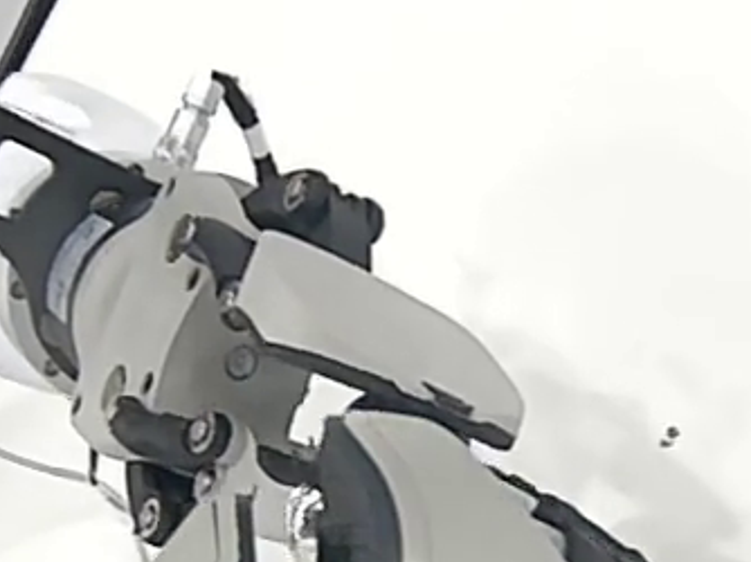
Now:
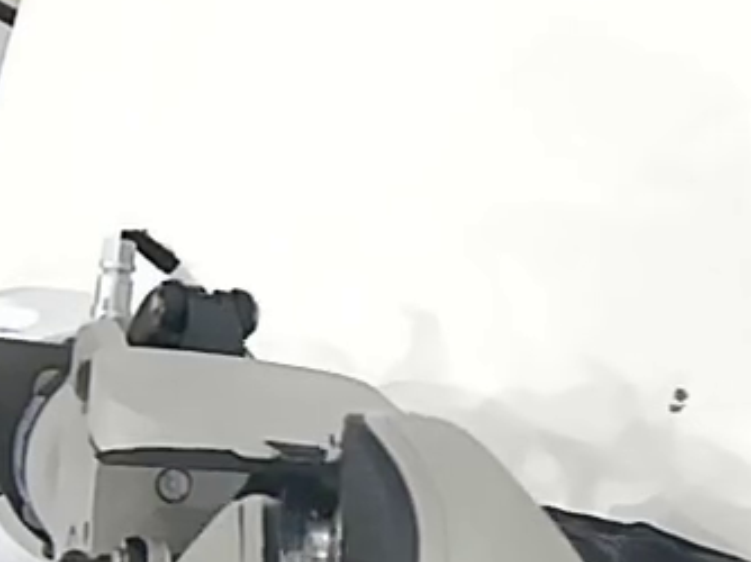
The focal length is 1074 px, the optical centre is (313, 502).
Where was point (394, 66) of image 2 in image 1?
[463, 71]
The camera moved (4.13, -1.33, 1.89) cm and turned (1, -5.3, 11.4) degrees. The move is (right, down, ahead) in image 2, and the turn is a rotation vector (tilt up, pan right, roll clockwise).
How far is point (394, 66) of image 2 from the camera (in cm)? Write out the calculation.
Match in image 1: (463, 71)
Lens distortion: small
Without the rotation = (463, 71) rotated by (-1, 5.3, -11.4) degrees = (476, 56)
Parallax in x = 476 - 394 = 82 px
Pixels from centre = 476 - 313 = 163 px
Depth = (focal length × move right - pixels from centre × move ahead) / parallax = (1074 × 4.13 - 163 × 1.89) / 82 = (4435.62 - 308.07) / 82 = 4127.55 / 82 = 50.3 cm
